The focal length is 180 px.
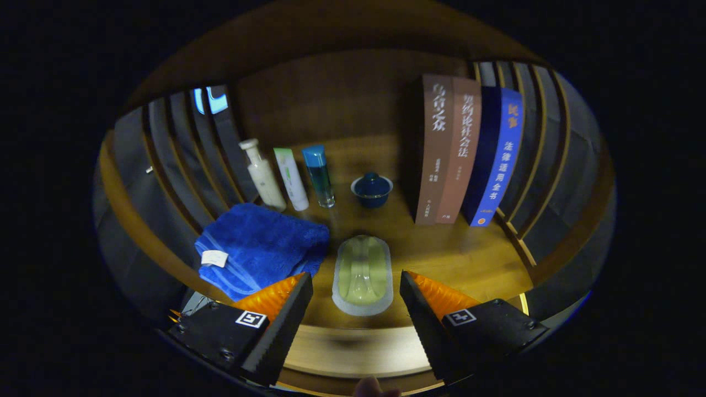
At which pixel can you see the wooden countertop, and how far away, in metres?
[458, 253], 0.232 metres

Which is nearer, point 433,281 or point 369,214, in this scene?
point 433,281

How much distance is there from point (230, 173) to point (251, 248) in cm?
20.4

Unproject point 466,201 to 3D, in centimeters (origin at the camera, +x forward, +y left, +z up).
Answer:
(27.7, -19.1, 0.9)

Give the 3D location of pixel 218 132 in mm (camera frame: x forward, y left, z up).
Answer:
(246, 275, 167)

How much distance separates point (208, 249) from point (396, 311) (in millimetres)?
269

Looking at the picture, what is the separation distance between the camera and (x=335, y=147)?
36.0 cm

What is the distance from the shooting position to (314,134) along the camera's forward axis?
1.112ft

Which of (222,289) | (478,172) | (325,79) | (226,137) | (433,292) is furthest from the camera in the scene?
(226,137)

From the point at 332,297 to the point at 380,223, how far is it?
166 mm

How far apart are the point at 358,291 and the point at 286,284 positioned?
0.084 meters

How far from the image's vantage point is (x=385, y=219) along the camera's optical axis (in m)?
0.315

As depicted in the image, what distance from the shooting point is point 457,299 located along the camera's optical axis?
85 millimetres

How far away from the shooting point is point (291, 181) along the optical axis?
31.3 cm

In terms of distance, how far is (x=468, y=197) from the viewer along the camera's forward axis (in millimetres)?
268

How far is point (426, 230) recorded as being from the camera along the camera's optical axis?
11.06 inches

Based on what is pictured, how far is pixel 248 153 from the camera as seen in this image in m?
0.265

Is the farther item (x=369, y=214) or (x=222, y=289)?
(x=369, y=214)
